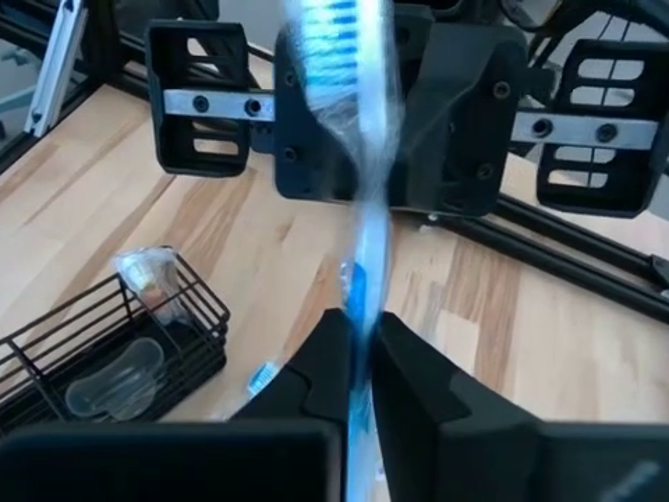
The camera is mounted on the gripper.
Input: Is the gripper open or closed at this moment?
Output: The gripper is closed around the item between its fingers.
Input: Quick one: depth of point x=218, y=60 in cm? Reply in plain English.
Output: Measured from the camera, point x=218, y=60 is 16.7 cm away.
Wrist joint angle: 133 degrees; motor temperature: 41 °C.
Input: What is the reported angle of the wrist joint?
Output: 133 degrees
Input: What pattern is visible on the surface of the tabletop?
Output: The tabletop shows a wood-grain pattern of light strips interspersed with darker brown streaks.
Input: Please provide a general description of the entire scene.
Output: A black gripper holds a blue and white toothbrush in clear wrapping above a light wooden table. A black wire basket containing clear plastic items is on the left, and another blue-bristled brush lies on the table. Black mechanical equipment with slotted parts and metal bars is visible in the background.
